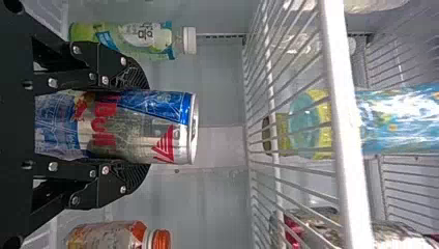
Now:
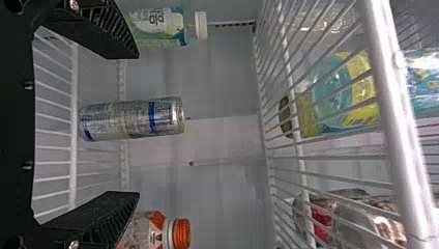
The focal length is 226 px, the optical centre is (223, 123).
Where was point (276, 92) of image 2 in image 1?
[261, 109]
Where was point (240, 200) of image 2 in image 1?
[222, 209]
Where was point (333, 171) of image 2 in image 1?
[314, 183]
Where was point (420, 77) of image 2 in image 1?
[382, 120]
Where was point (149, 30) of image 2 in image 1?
[138, 44]
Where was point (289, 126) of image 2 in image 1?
[269, 146]
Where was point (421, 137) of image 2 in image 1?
[397, 155]
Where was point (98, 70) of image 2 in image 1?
hidden
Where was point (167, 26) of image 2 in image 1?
[155, 41]
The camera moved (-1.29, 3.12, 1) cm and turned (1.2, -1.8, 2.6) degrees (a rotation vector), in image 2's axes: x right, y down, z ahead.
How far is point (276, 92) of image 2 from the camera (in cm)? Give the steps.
Match in image 1: (261, 109)
Lens distortion: small
Corrected for the turn = (261, 109) rotated by (-1.2, 1.8, -2.6) degrees = (268, 112)
Parallax in y = 112 - 92 = 20 px
Pixels from centre = 112 - 123 = -11 px
Depth = (focal length * move down - pixels from centre * move ahead) / parallax = (226 * 3.12 - (-11) * 1) / 20 = (705.12 - (-11)) / 20 = 716.12 / 20 = 35.8 cm
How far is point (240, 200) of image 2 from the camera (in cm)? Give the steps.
Match in image 1: (222, 209)
Lens distortion: small
Corrected for the turn = (222, 209) rotated by (-1.2, 1.8, -2.6) degrees = (233, 214)
Parallax in y = 214 - 200 = 14 px
Pixels from centre = 214 - 123 = 91 px
Depth = (focal length * move down - pixels from centre * move ahead) / parallax = (226 * 3.12 - 91 * 1) / 14 = (705.12 - 91) / 14 = 614.12 / 14 = 43.9 cm
